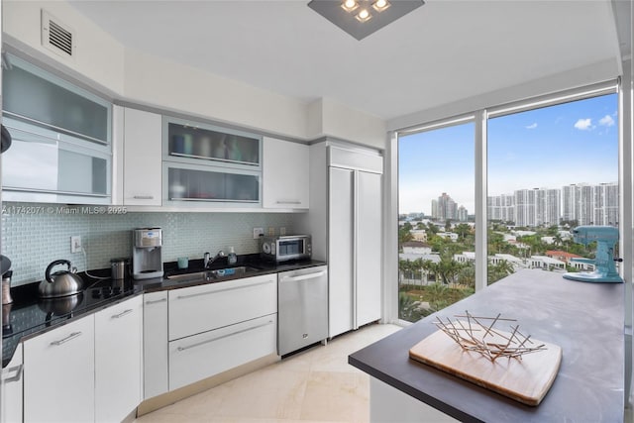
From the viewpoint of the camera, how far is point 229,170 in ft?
8.72

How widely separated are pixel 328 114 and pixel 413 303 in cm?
229

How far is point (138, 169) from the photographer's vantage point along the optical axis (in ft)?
7.18

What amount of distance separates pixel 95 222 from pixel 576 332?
2843 mm

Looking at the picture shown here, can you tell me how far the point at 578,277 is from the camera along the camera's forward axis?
1907 millimetres

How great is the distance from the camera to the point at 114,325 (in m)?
1.80

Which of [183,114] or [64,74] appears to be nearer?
[64,74]

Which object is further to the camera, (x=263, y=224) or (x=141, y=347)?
(x=263, y=224)

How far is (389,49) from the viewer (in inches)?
83.8

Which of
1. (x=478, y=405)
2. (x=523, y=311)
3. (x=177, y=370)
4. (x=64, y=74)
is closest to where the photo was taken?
(x=478, y=405)

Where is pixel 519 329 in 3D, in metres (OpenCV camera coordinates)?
(0.79, 0.46, 1.20)

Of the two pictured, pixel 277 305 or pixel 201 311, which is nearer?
pixel 201 311

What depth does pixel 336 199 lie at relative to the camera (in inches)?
124

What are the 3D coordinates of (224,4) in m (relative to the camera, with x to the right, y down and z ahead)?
(-0.51, -1.14, 1.70)

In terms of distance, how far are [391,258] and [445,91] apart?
1.86m

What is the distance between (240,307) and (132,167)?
1.30 metres

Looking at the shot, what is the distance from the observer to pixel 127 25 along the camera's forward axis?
1.87m

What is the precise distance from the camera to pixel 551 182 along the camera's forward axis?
102 inches

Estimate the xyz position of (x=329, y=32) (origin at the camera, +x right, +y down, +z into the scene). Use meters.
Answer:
(0.08, -1.12, 1.93)

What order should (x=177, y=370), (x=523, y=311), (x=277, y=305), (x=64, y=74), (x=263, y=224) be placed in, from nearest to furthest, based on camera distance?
(x=523, y=311) → (x=64, y=74) → (x=177, y=370) → (x=277, y=305) → (x=263, y=224)

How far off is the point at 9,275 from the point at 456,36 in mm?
3005

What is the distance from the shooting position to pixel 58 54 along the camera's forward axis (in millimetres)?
1632

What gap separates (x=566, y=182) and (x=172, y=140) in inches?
124
